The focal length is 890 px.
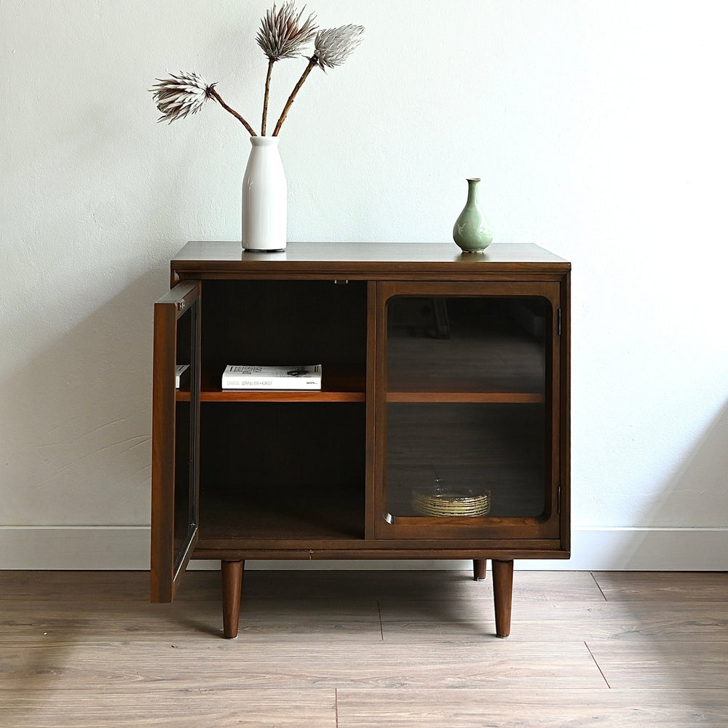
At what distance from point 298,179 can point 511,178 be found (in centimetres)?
48

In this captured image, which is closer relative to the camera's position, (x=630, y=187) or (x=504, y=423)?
(x=504, y=423)

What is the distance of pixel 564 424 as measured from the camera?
1.68m

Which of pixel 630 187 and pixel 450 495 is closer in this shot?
pixel 450 495

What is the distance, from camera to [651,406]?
6.93ft

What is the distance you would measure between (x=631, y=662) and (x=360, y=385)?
0.74 metres

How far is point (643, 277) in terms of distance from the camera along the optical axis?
2068mm

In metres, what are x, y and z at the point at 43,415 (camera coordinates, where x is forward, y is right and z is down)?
(2.07, -0.75, 0.12)

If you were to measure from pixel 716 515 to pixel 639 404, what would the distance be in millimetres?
340

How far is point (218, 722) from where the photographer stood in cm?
148

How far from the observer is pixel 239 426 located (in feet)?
6.59

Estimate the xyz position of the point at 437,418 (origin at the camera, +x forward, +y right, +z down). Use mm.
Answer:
(1704, 141, 104)

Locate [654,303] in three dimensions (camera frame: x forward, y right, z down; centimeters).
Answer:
(208, 68, -14)

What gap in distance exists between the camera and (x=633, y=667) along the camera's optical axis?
1.67m

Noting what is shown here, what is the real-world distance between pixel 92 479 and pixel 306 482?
20.3 inches

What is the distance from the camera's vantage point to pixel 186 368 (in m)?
1.56

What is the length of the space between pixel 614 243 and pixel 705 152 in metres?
0.29

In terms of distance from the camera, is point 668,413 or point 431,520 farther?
point 668,413

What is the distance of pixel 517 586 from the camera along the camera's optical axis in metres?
2.05

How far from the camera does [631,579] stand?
2100 millimetres

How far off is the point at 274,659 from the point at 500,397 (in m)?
0.66
